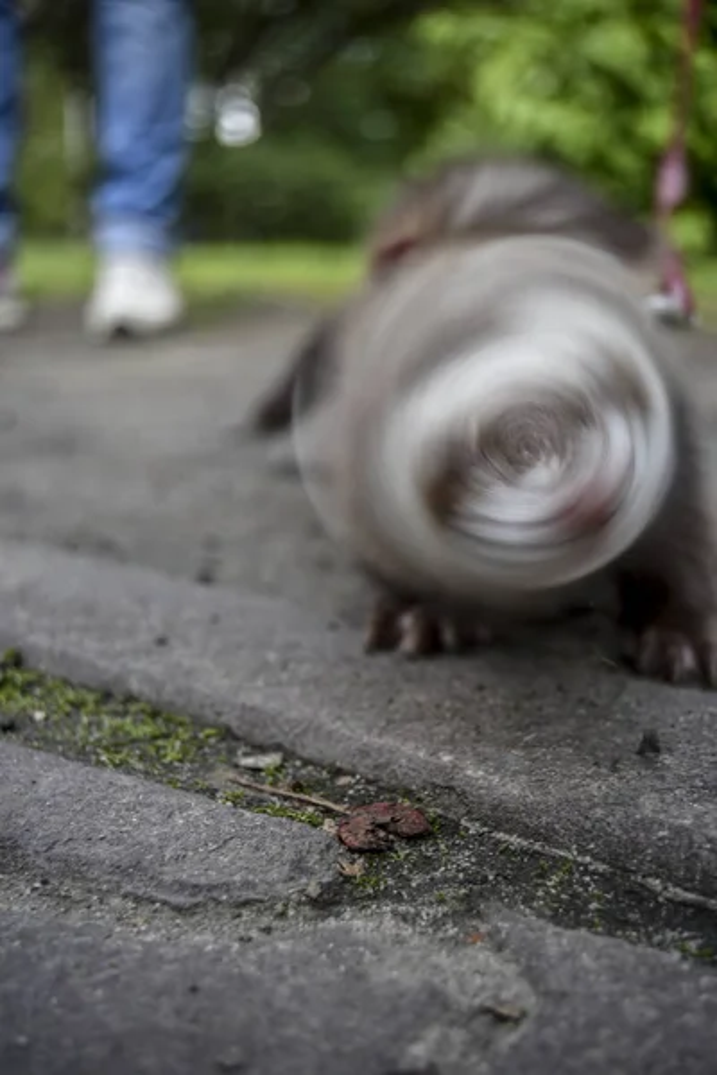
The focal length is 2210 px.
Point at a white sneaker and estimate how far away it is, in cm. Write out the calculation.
Location: (133, 298)
Edge pixels: (86, 314), (174, 283)
Span in the image = √((174 − 86)² + (314 − 283)²) = 93 px
True span ≈ 11.0 cm
Depth = focal length × true span / span in the image = 2210 × 11.0 / 93 = 261.4 cm
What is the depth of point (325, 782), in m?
1.367
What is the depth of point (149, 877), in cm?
127.9
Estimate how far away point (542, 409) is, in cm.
130.6
